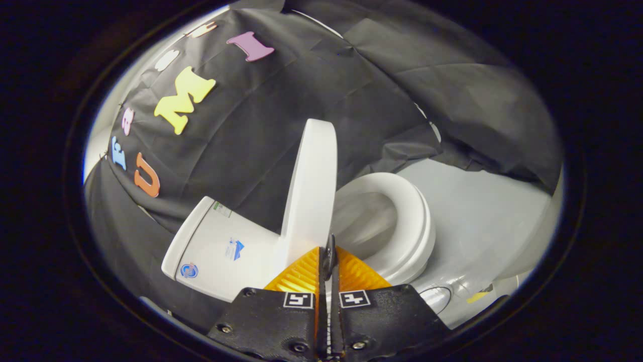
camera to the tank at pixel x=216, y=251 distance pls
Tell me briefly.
The tank at pixel x=216, y=251 sits 32.3 cm from the camera.
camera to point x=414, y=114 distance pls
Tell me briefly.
Point x=414, y=114 sits 72.9 cm from the camera.
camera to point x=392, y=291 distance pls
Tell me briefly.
Point x=392, y=291 sits 6.1 cm from the camera.
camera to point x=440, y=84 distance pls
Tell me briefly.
Point x=440, y=84 sits 33.9 cm from the camera.
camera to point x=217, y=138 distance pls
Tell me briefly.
Point x=217, y=138 sits 70.1 cm from the camera.
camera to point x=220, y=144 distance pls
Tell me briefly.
Point x=220, y=144 sits 72.5 cm from the camera.
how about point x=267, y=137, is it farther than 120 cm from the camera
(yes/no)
no
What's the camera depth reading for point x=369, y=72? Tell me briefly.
In this image, the depth of point x=369, y=72 is roughly 58.0 cm.
